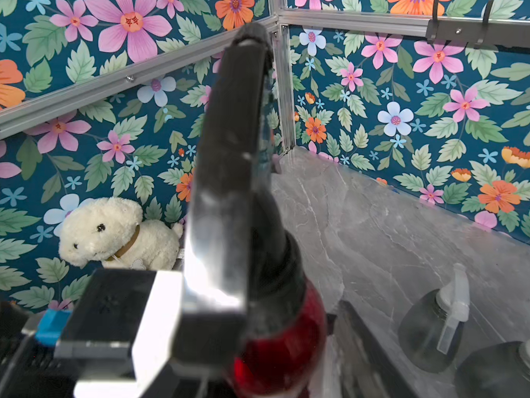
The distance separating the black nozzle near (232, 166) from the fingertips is 7.0 cm.
